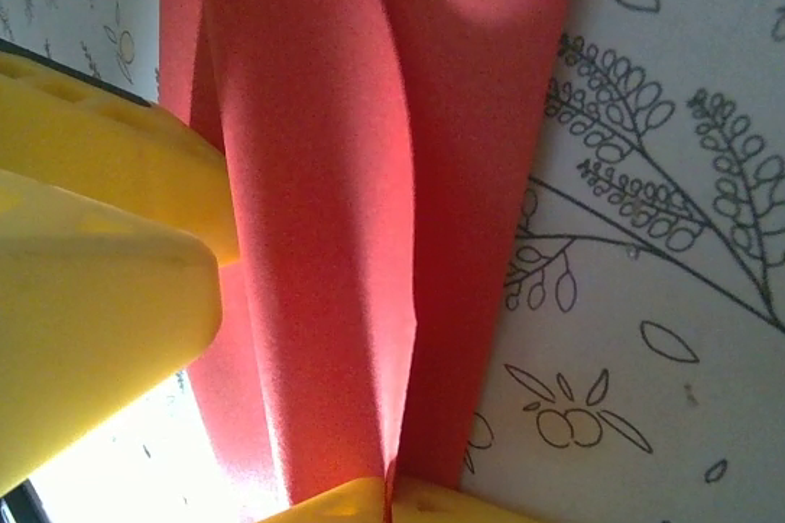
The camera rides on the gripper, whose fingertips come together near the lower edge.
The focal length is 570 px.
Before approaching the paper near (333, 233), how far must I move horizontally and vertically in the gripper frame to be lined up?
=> left: 0.008 m / up: 0.043 m
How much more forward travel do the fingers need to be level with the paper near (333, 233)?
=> 0.014 m
